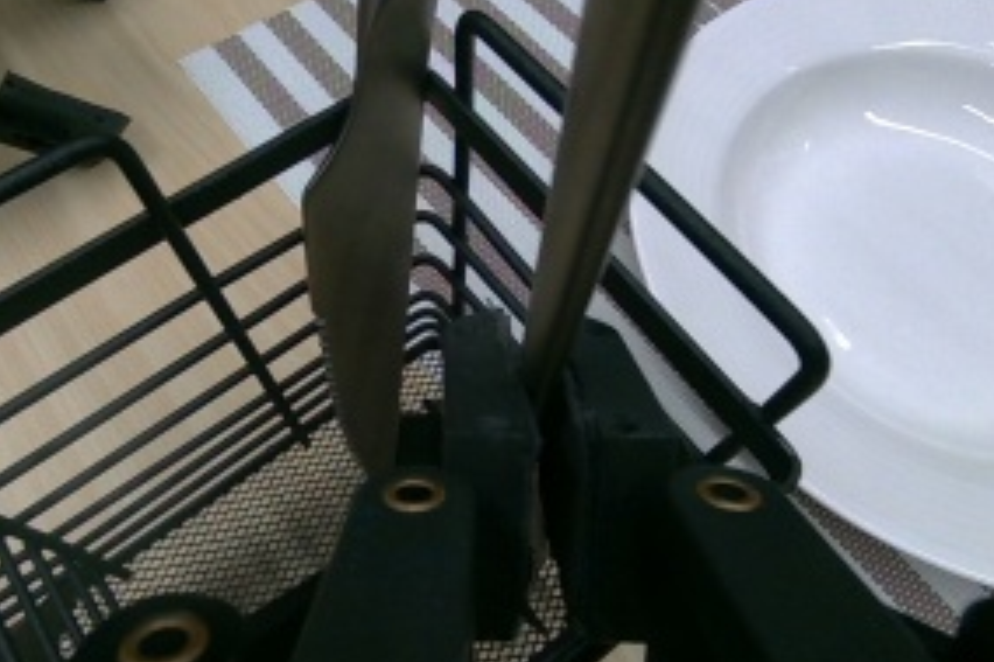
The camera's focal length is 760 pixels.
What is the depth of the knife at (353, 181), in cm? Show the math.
True size ≈ 1.6 cm
Endpoints: (315, 178), (413, 187)
Apparent size = √((413 - 315)² + (187 - 178)²) = 98 px
Distance from the camera = focal length · true size / apparent size = 760 · 1.6 / 98 = 12.4 cm
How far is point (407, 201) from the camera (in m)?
0.127
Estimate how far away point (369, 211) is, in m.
0.125
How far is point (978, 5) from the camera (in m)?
0.263
